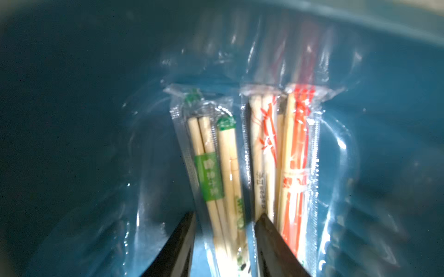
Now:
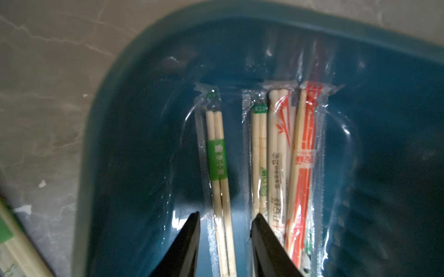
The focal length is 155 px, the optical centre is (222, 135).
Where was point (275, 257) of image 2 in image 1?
on the gripper
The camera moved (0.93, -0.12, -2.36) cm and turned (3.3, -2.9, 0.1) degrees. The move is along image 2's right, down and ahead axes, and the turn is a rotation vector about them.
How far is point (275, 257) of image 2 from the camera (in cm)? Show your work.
Same point in image 1: it moves with the camera, so can't triangulate
Depth ≈ 6.2 cm
